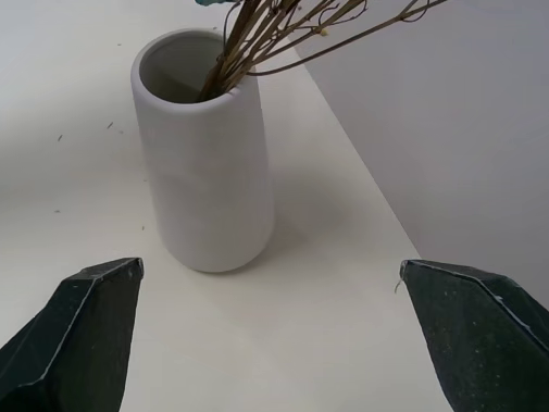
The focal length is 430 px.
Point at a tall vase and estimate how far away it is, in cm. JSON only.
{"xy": [206, 151], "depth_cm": 20.5}
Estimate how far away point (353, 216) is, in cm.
32.2
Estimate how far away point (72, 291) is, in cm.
7.2
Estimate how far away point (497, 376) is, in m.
0.07
